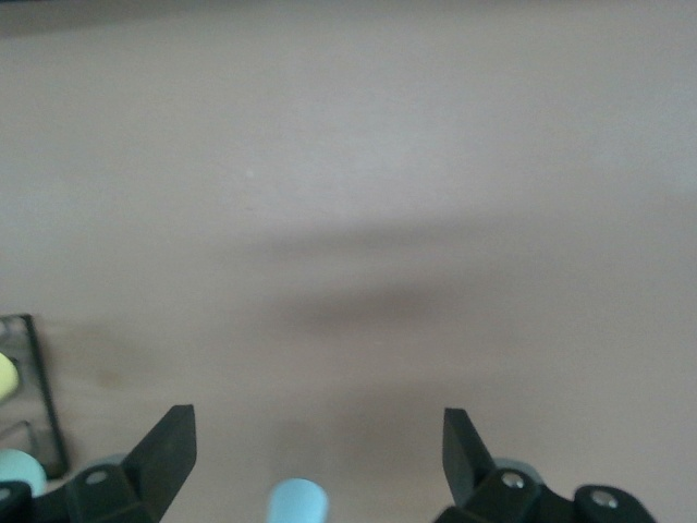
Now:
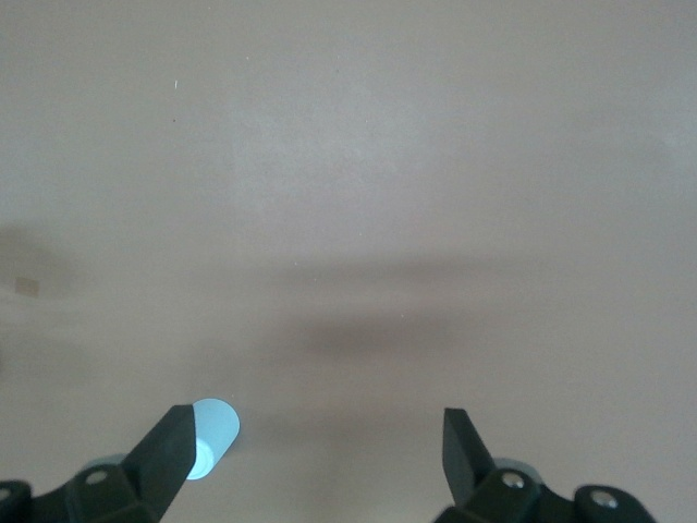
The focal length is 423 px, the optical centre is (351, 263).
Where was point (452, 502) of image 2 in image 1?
on the gripper
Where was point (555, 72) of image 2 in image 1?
[639, 135]
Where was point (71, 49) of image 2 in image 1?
[145, 146]
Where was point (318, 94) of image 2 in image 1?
[396, 173]
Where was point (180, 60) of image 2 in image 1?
[254, 149]
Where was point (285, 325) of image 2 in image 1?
[370, 403]
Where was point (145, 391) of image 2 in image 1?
[231, 475]
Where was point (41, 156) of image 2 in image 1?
[119, 252]
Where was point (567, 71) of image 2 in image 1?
[651, 133]
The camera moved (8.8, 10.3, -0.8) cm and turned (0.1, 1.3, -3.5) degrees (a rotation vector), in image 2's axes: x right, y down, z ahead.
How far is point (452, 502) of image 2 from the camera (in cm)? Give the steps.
Same point in image 1: it moves with the camera, so can't triangulate
Estimated depth: about 60.2 cm
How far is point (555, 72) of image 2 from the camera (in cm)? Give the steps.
Same point in image 1: (639, 135)
Lens distortion: small
Corrected for the turn = (639, 135) rotated by (-0.1, -1.3, 3.5) degrees = (632, 155)
Shift in y = 155 - 72 = 83 px
Pixels from centre = 155 - 263 = -108 px
Depth = (focal length * move down - pixels from centre * move ahead) / shift = (423 * 10.3 - (-108) * (-0.8)) / 83 = (4356.9 - 86.4) / 83 = 4270.5 / 83 = 51.5 cm
